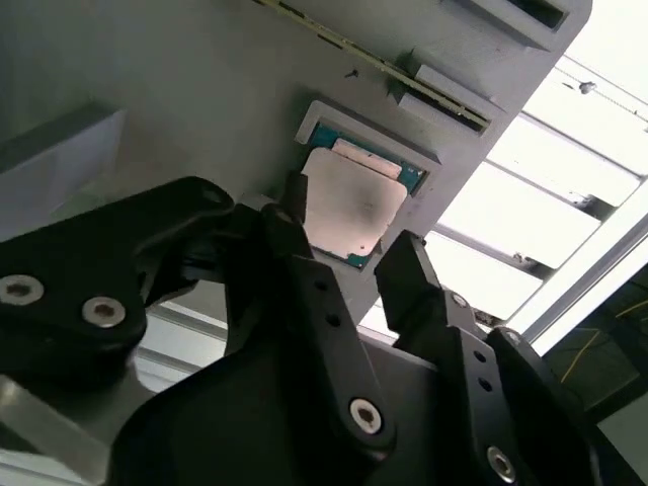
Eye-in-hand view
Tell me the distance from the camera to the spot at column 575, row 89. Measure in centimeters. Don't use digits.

Sixteen centimetres

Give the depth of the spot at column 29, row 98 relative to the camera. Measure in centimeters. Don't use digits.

Sixteen centimetres

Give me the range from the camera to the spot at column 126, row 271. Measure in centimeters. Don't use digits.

Seven centimetres

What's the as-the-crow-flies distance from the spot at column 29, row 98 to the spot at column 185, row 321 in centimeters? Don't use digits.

Thirteen centimetres

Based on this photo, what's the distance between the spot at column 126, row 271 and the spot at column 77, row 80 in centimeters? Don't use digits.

Thirteen centimetres

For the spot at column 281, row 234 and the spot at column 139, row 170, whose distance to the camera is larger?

The spot at column 139, row 170

